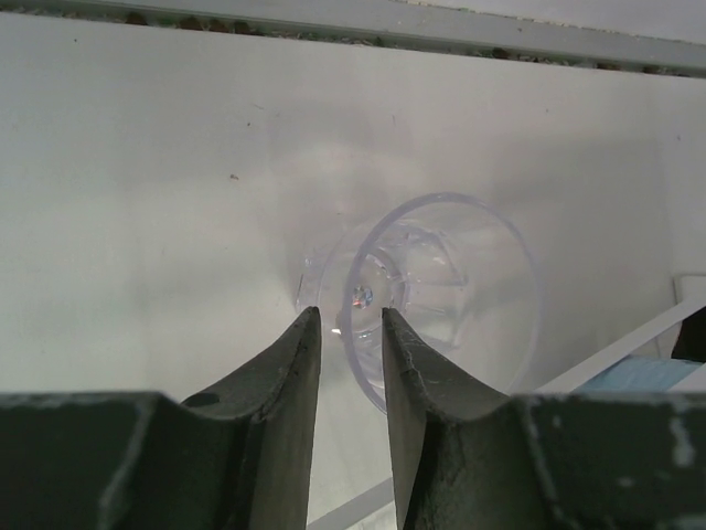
Prompt: Depth of the spot at [130, 114] from the viewer? Give it in cm. Format: JSON
Response: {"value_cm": 18.8}

Prompt: As seen in the photo, which lies farther from the camera: the spot at [257, 298] or the spot at [430, 106]? Format: JSON
Response: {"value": "spot at [430, 106]"}

Prompt: Looking at this photo, what's the depth of the spot at [172, 223]? Give it in cm. Format: JSON
Response: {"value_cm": 19.4}

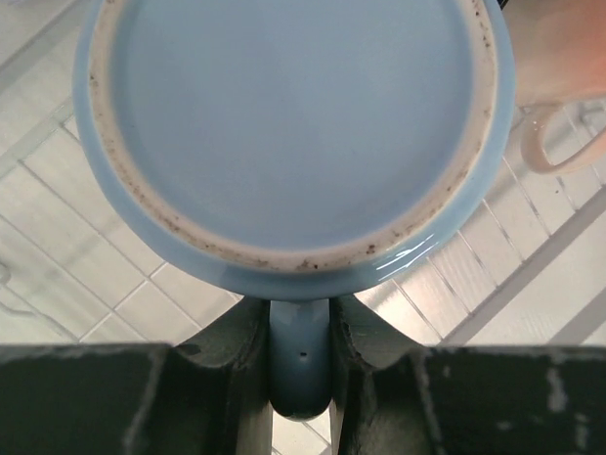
Prompt: Depth of the spot at [527, 67] from the viewer? Give it in cm. Format: JSON
Response: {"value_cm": 19.3}

Prompt: Looking at this photo, what's the depth of the spot at [357, 306]? Give it in cm. Format: JSON
Response: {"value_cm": 10.2}

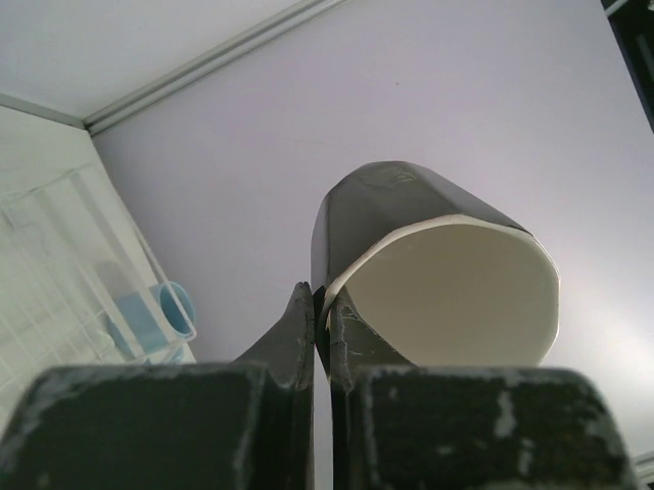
Prompt: Depth of the spot at [402, 55] from the viewer? Give it in cm. Format: JSON
Response: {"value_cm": 73.2}

Prompt: Looking at this photo, what's the depth of the spot at [10, 127]? Give it in cm. Format: JSON
Response: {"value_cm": 56.6}

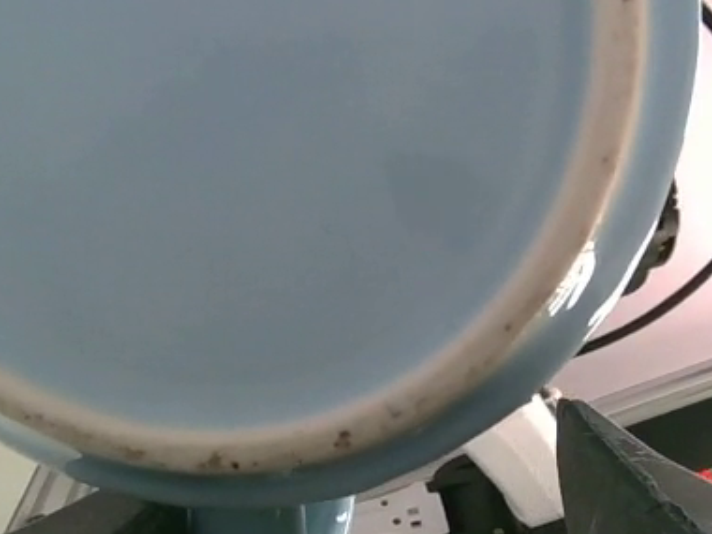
Prompt: Depth of the spot at [308, 75] from the viewer? Give it in cm. Format: JSON
Response: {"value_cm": 7.6}

Prompt: Looking at this photo, what's the depth of the spot at [197, 158]? Give it in cm. Format: JSON
Response: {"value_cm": 7.7}

